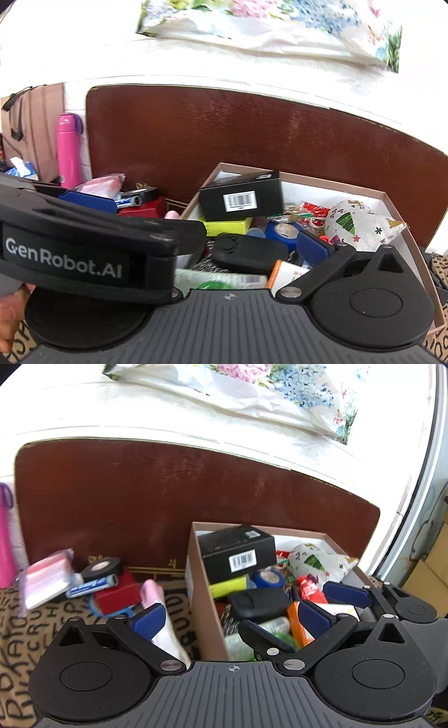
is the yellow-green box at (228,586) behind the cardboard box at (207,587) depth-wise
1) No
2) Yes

2

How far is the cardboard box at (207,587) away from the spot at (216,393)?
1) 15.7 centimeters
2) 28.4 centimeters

2

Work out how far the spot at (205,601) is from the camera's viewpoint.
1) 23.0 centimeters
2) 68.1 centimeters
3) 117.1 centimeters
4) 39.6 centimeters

1

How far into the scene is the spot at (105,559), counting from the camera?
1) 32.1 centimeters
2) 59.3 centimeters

1

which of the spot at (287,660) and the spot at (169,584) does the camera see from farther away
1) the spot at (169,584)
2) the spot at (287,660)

1

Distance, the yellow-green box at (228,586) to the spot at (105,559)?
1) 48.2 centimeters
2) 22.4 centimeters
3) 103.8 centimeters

2

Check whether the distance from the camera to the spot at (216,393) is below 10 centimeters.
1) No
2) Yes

1

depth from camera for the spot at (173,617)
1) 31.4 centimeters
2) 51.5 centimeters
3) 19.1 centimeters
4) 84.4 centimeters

1

